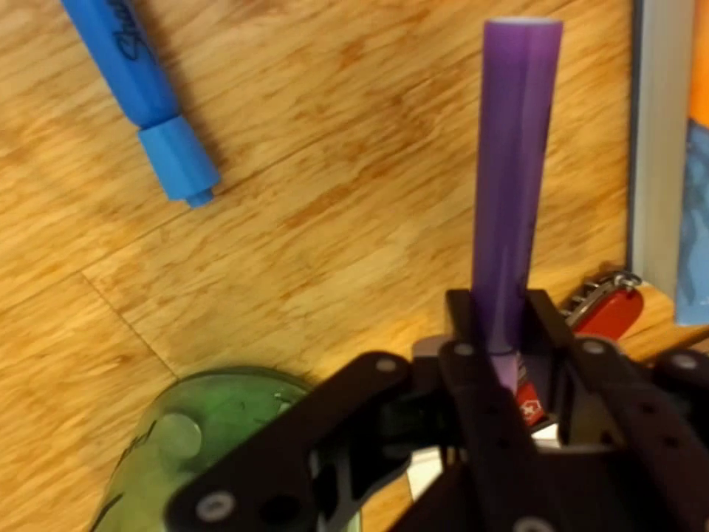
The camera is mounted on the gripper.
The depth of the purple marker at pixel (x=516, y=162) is 12.8 cm.
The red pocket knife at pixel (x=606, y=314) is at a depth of 20.2 cm.
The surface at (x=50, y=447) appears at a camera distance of 24.4 cm.
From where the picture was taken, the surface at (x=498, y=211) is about 13.6 cm away.
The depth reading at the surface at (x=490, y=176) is 13.3 cm.
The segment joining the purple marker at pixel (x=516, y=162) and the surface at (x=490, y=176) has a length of 0.8 cm.
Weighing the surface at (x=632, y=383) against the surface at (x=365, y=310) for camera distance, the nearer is the surface at (x=632, y=383).
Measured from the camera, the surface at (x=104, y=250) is 20.4 cm away.
